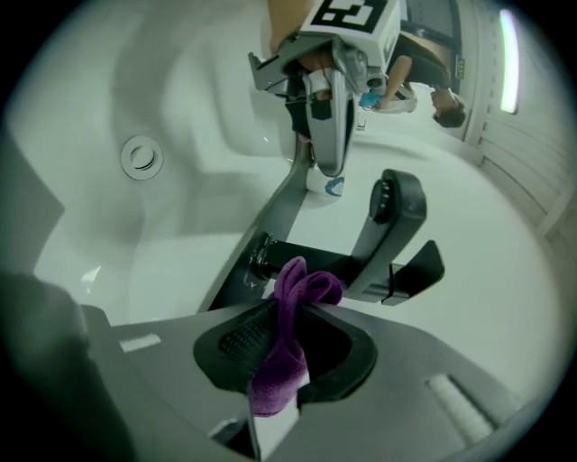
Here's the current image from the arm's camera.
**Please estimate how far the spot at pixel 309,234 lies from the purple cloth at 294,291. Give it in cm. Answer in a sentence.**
The vector from the spot at pixel 309,234 to the purple cloth at 294,291 has a length of 17.6 centimeters.

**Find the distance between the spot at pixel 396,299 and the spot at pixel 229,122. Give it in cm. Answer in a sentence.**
In the real scene, the spot at pixel 396,299 and the spot at pixel 229,122 are separated by 37.0 centimeters, point to point.

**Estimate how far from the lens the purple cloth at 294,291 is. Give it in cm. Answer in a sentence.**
The estimated depth of the purple cloth at 294,291 from the camera is 11.1 centimeters.

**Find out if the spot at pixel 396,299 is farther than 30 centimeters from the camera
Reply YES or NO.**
NO.

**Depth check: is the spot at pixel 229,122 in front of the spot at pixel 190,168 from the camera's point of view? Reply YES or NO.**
NO.

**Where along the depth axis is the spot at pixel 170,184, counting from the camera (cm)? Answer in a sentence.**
The distance from the camera to the spot at pixel 170,184 is 14.7 centimeters.

